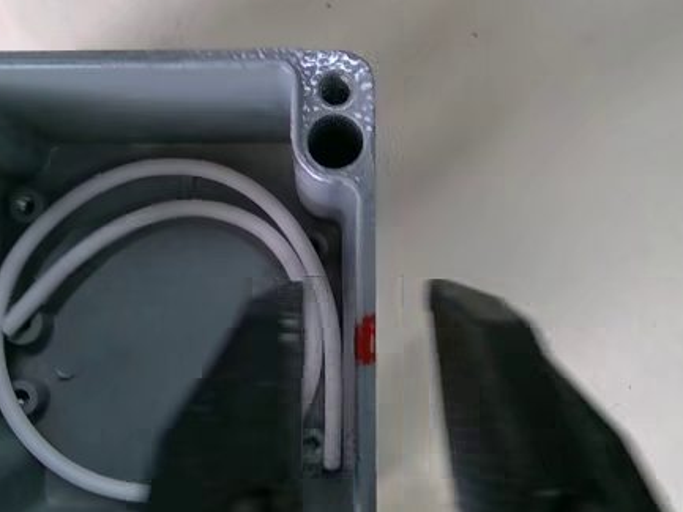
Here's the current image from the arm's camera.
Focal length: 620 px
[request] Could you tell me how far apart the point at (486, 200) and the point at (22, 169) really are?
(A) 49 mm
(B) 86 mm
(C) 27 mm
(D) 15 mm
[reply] B
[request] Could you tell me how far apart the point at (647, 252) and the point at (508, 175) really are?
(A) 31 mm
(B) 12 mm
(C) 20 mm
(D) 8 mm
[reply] A
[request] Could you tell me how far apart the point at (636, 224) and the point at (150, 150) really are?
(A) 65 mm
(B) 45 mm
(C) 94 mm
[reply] C
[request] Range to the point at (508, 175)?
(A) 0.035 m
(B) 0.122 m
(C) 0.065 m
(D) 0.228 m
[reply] B
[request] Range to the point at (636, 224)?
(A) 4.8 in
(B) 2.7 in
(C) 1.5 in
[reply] A
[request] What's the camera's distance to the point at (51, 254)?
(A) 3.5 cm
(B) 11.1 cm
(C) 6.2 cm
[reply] B
